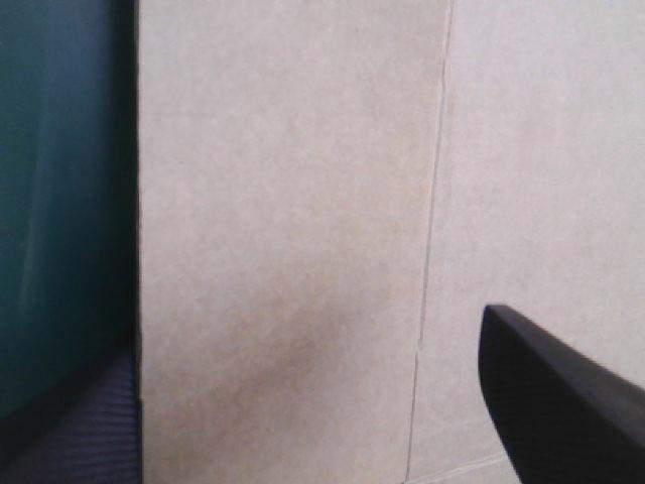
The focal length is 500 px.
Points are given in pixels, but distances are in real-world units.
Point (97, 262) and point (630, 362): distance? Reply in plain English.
In the real scene, point (97, 262) and point (630, 362) are separated by 233 mm, point to point.
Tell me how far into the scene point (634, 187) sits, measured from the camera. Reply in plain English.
From the viewpoint of this photo, point (634, 187) is 210 mm away.
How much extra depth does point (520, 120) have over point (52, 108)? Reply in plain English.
Along the depth axis, point (520, 120) lies beyond point (52, 108) by 63 mm.
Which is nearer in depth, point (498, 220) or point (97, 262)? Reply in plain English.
Of point (498, 220) and point (97, 262), the shallower in depth is point (97, 262).
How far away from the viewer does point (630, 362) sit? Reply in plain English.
The camera is separated from point (630, 362) by 233 mm.
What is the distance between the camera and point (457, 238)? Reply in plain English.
Point (457, 238) sits 173 mm from the camera.
